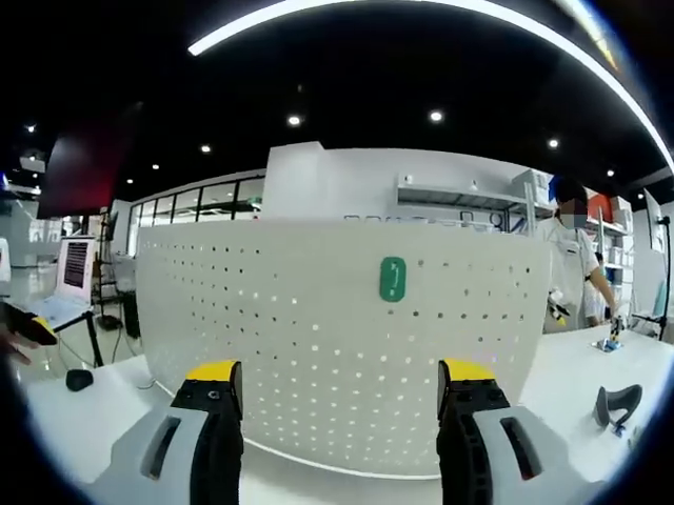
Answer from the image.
(1) what depth is the white perforated mounting plate at pixel 296,347 at
Report lengths in mm.
Solution: 241 mm.
(2) For this image, determine the depth of the green hook assembly at pixel 393,278. Report lengths in mm.
Solution: 215 mm.
(3) Tell me if the spot at 395,165 is beyond 2000 mm from the camera. Answer yes or no.
Solution: Yes.
(4) What distance is the spot at 507,320 from the camera at, in mm?
Solution: 186 mm.
(5) Let me check the distance from the green hook assembly at pixel 393,278 to the white perforated mounting plate at pixel 296,347. Report lengths in mm.
Solution: 135 mm.
(6) how far is it the spot at 467,175 to the spot at 494,281
Report lengths in mm.
Solution: 2827 mm.
(7) camera to the spot at 467,175 distance pls
Report lengths in mm.
Solution: 2353 mm.
(8) From this vantage point, how far off is the spot at 470,244, in mm?
Solution: 197 mm.
